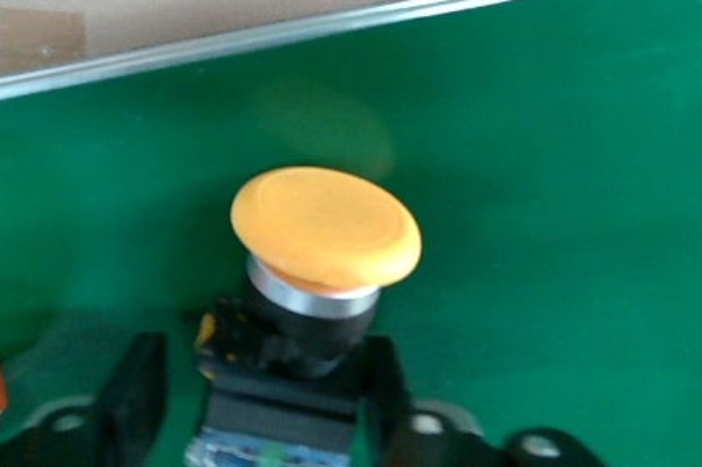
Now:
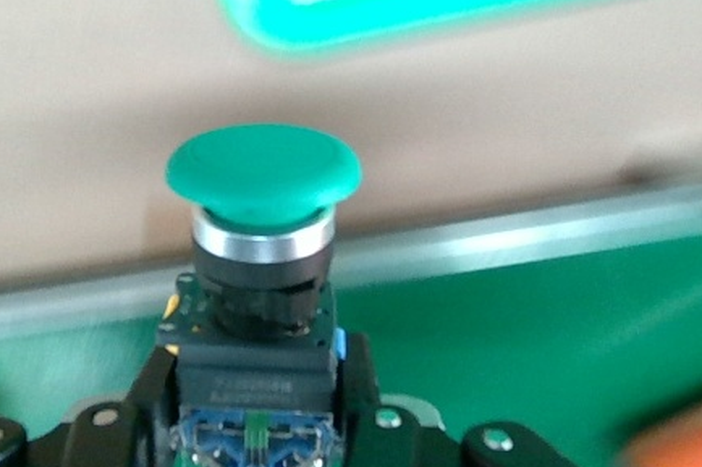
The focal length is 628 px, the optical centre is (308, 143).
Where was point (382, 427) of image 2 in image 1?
on the gripper
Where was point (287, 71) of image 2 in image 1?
out of view
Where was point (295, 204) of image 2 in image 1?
moved
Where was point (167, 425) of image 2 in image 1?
on the gripper
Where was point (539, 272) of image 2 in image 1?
[515, 28]
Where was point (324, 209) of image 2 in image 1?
moved
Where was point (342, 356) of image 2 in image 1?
on the gripper
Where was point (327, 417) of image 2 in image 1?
moved
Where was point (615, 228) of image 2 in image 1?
out of view
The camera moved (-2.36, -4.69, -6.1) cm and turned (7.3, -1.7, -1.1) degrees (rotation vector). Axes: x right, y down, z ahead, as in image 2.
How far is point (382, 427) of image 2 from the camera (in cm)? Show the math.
Same point in image 1: it moves with the camera, so can't triangulate
Estimated depth ~ 11.3 cm
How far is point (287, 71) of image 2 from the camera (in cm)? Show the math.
Same point in image 1: out of view, so can't triangulate
Estimated depth ~ 25.2 cm
